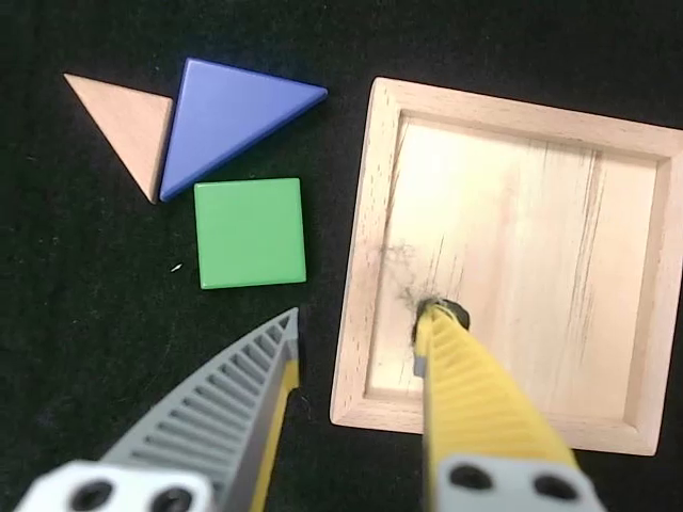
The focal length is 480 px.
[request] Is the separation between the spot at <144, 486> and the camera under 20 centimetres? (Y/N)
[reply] Y
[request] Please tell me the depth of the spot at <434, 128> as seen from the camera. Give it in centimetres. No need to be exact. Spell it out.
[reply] Seventeen centimetres
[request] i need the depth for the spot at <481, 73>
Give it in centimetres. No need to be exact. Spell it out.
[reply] Seventeen centimetres
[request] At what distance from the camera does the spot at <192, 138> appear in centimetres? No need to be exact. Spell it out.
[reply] Sixteen centimetres
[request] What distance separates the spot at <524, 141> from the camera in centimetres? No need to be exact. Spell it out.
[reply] Seventeen centimetres
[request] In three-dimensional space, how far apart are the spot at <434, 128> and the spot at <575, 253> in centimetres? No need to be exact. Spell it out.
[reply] Seven centimetres
